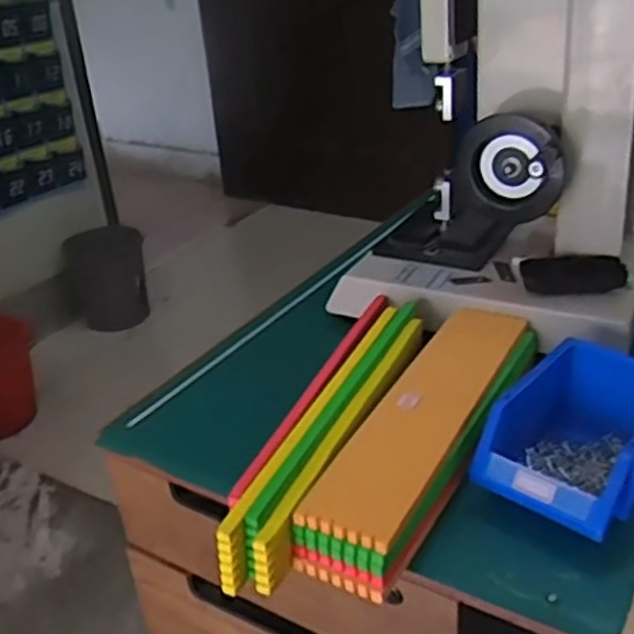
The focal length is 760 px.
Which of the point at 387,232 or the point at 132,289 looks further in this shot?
the point at 132,289

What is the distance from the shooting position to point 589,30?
2.444 feet

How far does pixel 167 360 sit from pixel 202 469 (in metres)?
1.63

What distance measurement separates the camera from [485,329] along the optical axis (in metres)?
0.82

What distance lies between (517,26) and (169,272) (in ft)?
6.90

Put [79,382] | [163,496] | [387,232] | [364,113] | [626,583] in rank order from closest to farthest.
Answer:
[626,583] < [163,496] < [387,232] < [79,382] < [364,113]

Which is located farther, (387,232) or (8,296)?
(8,296)

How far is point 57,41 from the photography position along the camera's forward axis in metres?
2.31

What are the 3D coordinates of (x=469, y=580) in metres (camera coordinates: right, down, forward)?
(0.121, 0.209, 0.613)

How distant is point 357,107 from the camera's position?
274.7 centimetres

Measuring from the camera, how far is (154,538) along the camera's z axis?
0.85 metres

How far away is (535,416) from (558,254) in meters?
0.23

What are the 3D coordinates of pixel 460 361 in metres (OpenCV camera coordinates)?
(0.144, 0.045, 0.761)

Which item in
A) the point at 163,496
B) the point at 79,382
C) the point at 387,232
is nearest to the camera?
the point at 163,496

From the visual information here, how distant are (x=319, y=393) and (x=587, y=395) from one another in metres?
0.26

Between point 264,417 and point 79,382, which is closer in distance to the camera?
point 264,417

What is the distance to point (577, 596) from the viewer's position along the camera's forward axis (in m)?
0.58

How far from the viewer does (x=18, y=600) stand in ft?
5.16

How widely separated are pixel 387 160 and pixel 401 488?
226.2cm

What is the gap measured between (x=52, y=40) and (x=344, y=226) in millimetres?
1219

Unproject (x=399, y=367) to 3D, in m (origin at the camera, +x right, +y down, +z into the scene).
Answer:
(0.084, 0.050, 0.769)

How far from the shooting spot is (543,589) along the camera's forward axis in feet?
1.94

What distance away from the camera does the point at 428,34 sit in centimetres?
86.4
